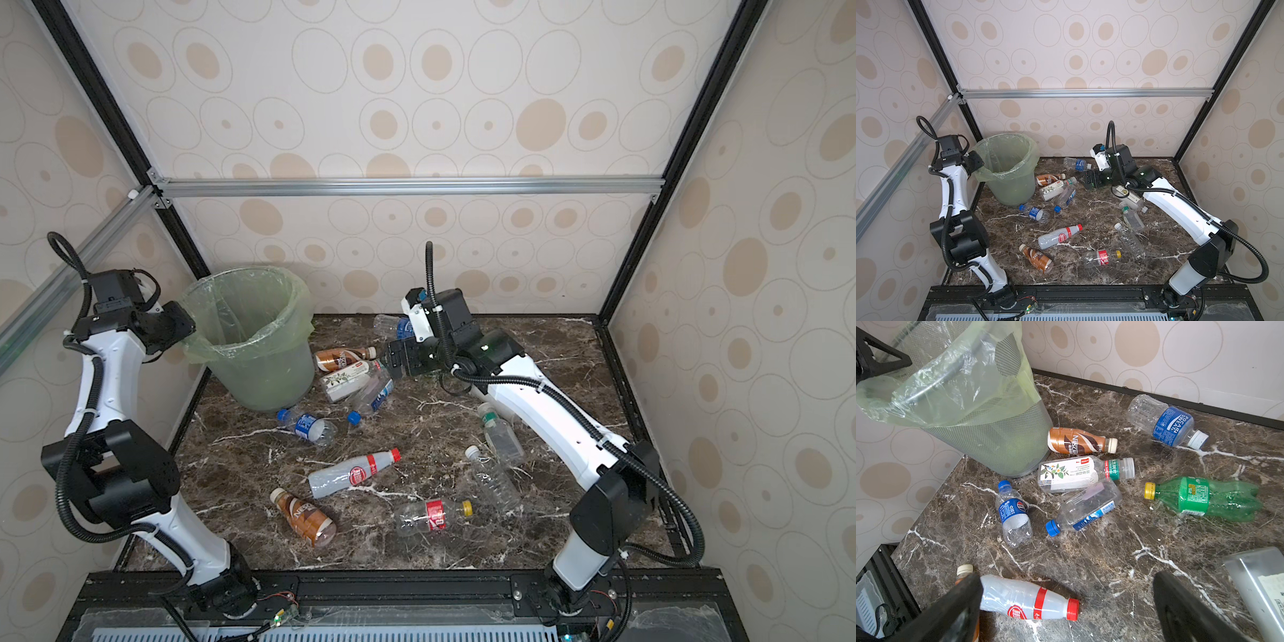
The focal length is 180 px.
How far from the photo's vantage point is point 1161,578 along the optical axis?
9.0 centimetres

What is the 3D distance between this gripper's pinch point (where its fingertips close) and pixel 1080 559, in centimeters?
28.8

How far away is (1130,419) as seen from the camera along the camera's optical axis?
1.346ft

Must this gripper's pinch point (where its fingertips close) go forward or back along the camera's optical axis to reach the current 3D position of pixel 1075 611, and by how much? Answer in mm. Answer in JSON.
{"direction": "forward", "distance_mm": 217}

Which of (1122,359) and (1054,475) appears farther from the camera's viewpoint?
(1122,359)

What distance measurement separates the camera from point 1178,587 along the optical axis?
8.1 cm

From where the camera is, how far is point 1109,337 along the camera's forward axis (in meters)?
0.430

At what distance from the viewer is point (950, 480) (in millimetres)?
560

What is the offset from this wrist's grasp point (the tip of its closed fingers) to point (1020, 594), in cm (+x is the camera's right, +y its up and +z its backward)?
(-8.8, -14.4, -23.5)

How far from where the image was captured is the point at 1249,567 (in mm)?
249

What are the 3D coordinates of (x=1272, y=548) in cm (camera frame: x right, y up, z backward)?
(27.7, -8.6, -25.1)

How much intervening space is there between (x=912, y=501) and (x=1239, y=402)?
3.006 ft

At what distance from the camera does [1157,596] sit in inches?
3.64

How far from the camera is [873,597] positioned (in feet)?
1.571

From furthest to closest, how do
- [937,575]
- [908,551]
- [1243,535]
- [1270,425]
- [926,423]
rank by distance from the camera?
[908,551] > [937,575] > [1270,425] > [1243,535] > [926,423]

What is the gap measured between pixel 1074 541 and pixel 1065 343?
0.504 meters

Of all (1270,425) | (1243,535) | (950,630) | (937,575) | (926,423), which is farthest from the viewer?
(937,575)

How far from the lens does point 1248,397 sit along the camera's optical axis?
1.220 ft

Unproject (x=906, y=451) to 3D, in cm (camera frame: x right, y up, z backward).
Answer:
(-47.2, 8.2, -51.1)

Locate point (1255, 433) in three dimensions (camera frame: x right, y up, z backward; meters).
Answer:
(0.363, 0.087, -0.355)

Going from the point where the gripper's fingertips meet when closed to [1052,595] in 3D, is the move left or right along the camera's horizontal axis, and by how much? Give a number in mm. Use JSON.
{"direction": "left", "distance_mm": 30}

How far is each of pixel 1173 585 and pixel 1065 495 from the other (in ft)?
1.140

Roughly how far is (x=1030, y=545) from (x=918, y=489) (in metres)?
0.448

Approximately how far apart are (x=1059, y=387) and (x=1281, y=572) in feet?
1.967

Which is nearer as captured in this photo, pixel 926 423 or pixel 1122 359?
pixel 926 423

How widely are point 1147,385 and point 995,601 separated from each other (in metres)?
0.581

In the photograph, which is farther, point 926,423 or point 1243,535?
point 1243,535
